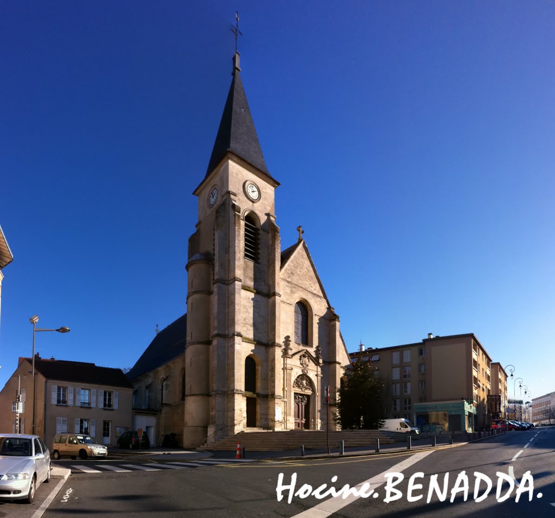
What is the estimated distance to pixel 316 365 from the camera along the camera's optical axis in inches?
1555

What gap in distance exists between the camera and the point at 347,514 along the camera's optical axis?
26.4 ft

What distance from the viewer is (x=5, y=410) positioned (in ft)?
132

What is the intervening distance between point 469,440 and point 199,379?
16.8 metres

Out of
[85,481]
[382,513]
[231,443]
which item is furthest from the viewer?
[231,443]

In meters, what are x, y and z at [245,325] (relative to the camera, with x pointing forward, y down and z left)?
(34.91, 4.38, 2.10)

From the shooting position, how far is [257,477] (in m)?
13.1

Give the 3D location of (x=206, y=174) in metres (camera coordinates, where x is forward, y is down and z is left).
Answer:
(41.28, -6.57, 5.53)

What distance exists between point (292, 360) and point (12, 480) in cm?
2911

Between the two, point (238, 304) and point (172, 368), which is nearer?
point (238, 304)

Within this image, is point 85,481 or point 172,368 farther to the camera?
point 172,368

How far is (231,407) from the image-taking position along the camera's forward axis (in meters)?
32.3

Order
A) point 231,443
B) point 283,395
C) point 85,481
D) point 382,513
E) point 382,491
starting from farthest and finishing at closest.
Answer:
point 283,395 > point 231,443 > point 85,481 > point 382,491 > point 382,513

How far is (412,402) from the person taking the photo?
211 feet

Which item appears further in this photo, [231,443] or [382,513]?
[231,443]

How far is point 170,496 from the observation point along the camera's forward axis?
10086 mm

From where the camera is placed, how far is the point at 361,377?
116 feet

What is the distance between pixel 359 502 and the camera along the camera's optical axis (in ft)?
29.5

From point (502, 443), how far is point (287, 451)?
10.3 metres

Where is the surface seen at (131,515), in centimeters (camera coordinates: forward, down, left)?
(823, 399, 228)

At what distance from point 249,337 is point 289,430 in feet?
21.1

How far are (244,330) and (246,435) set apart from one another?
6.87 m

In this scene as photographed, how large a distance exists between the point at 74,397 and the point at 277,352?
1443 cm
